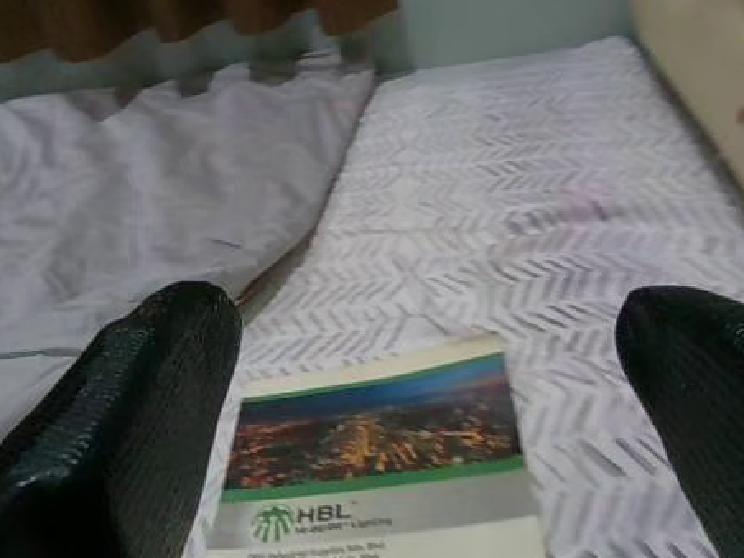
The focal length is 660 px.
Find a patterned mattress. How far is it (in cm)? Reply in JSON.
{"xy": [517, 191], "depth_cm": 69.2}
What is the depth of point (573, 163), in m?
0.715
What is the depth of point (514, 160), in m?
0.750
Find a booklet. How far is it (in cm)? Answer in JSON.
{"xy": [379, 473], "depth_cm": 43.2}
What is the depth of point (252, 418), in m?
0.493
